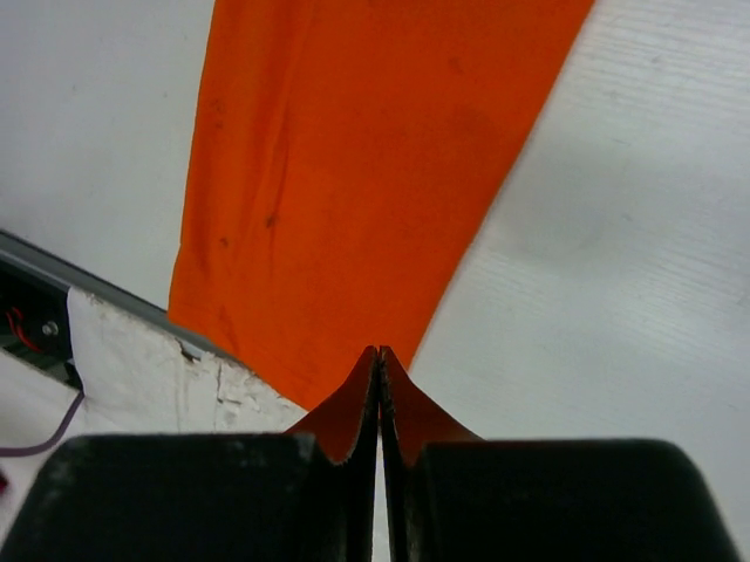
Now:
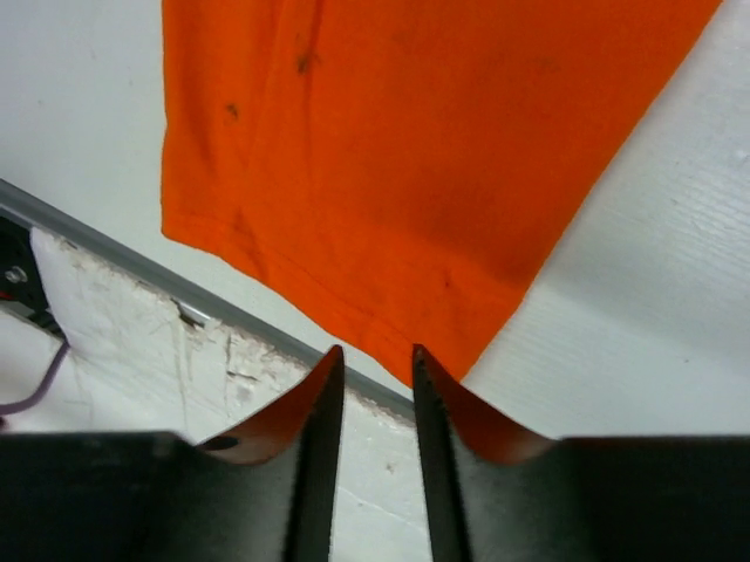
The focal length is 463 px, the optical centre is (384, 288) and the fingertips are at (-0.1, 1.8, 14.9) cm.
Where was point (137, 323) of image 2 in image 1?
[146, 362]
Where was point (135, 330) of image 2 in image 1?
[143, 368]
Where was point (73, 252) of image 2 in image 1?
[100, 306]
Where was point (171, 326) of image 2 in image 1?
[174, 361]
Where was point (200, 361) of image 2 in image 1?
[196, 391]
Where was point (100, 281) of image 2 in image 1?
[119, 328]
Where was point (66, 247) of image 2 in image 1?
[94, 302]
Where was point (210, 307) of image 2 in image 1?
[205, 345]
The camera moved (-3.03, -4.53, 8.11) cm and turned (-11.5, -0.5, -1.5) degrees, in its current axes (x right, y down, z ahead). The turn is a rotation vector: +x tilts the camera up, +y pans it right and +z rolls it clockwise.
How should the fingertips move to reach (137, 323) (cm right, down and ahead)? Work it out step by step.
Match in image 1: (146, 362)
Lens distortion: small
Corrected for the turn = (146, 362) rotated by (11.5, 0.5, 1.5) degrees = (153, 262)
Shift in y = 262 - 323 = -61 px
Pixels from centre = 262 - 288 = -26 px
Depth = (focal length · move down - pixels from centre · move ahead) / shift = (463 · (-4.53) - (-26) · 8.11) / (-61) = (-2097.39 - (-210.86)) / (-61) = -1886.53 / (-61) = 30.9 cm
Right of the camera ≈ -16.6 cm
Down from the camera ≈ 2.4 cm
From the fingertips = (right, down, depth) - fingertips = (-16.6, 2.4, 30.9) - (-0.1, 1.8, 14.9) = (-16.5, 0.6, 16.0) cm
Would the fingertips close on that exact spot? no
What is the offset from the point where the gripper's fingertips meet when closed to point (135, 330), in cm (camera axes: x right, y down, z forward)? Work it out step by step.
Match in image 1: (143, 368)
Lens distortion: small
Corrected for the turn = (143, 368) rotated by (11.5, 0.5, 1.5) degrees = (150, 268)
Shift in y = 268 - 330 = -62 px
Pixels from centre = 268 - 288 = -20 px
Depth = (focal length · move down - pixels from centre · move ahead) / shift = (463 · (-4.53) - (-20) · 8.11) / (-62) = (-2097.39 - (-162.2)) / (-62) = -1935.19 / (-62) = 31.2 cm
Right of the camera ≈ -16.9 cm
Down from the camera ≈ 2.9 cm
From the fingertips = (right, down, depth) - fingertips = (-16.9, 2.9, 31.2) - (-0.1, 1.8, 14.9) = (-16.8, 1.1, 16.3) cm
Would the fingertips close on that exact spot? no
